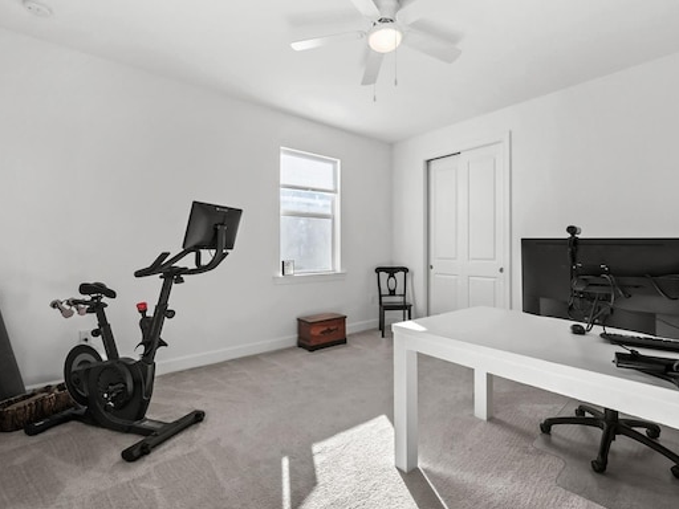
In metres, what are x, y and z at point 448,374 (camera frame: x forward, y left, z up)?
(3.25, -1.01, -1.10)

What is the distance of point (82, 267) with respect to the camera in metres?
3.12

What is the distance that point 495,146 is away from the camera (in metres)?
4.16

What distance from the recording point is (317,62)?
3.09 metres

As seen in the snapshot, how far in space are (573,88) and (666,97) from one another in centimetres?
79

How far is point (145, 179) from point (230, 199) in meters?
0.78

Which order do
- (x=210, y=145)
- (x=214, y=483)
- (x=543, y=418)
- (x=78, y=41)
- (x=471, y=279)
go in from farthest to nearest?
(x=471, y=279) → (x=210, y=145) → (x=78, y=41) → (x=543, y=418) → (x=214, y=483)

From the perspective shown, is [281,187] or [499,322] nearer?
[499,322]

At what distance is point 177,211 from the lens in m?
3.58

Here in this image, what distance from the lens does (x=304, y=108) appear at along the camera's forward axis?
411 centimetres

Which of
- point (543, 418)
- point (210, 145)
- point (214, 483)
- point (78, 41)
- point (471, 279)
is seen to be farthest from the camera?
point (471, 279)

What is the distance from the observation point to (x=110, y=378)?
240cm

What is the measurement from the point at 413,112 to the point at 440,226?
5.13 ft

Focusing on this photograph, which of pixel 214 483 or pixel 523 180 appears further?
pixel 523 180

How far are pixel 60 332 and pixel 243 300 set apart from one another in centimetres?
151

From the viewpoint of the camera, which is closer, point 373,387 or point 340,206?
point 373,387

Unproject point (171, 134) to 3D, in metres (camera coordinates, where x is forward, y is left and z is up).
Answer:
(3.55, 1.58, 1.14)

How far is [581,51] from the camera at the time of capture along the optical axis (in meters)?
2.80

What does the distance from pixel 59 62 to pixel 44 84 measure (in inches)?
8.4

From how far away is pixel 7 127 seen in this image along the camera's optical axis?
2840 millimetres

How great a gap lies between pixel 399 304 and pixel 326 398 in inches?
93.7

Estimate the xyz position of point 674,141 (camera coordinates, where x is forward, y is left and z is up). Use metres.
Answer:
(2.81, -2.81, 0.95)

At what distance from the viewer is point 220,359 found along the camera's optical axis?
150 inches
